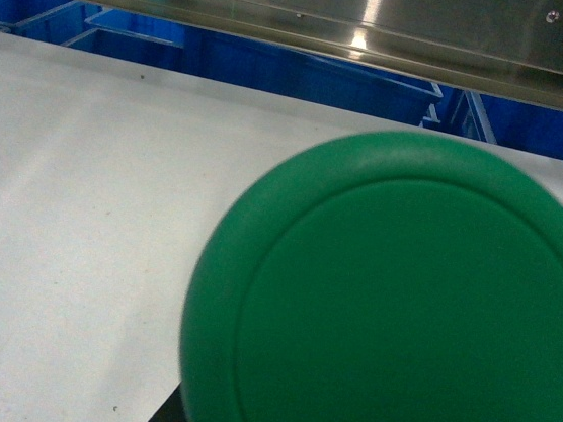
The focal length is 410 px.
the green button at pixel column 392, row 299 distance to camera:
0.064 m.
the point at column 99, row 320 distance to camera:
0.272 m.
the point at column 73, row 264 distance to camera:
0.296 m.
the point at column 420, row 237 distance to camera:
0.064 m.
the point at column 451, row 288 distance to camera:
0.064 m.
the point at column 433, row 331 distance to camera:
0.064 m.
